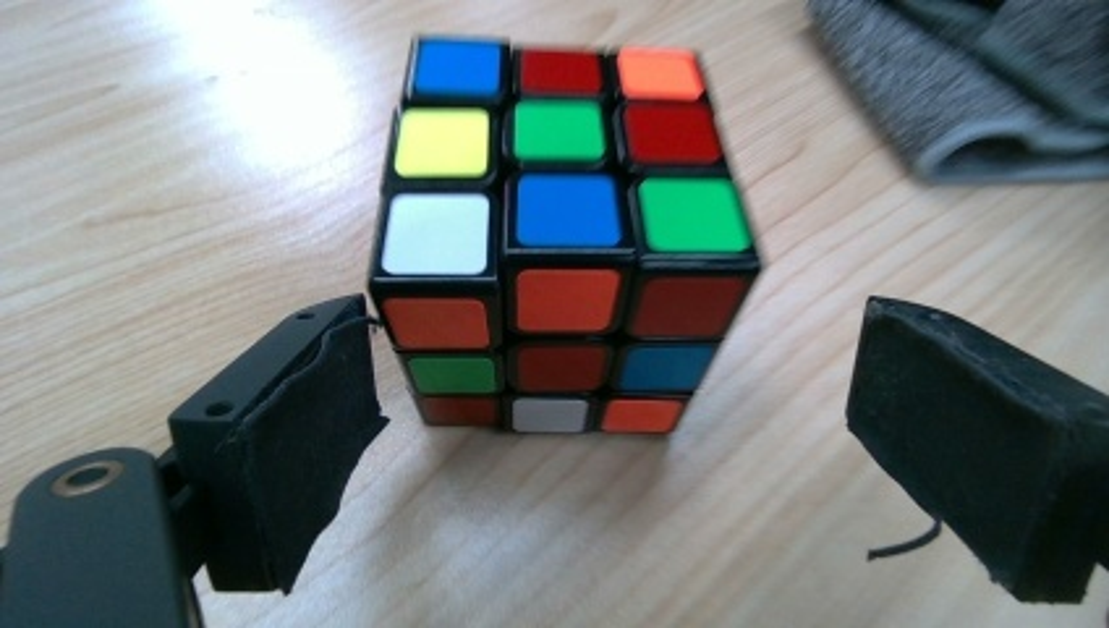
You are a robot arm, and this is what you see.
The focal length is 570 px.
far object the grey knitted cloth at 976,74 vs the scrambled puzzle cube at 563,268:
the grey knitted cloth
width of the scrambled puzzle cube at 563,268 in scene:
5.2 cm
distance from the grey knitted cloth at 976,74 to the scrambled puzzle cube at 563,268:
17.5 cm
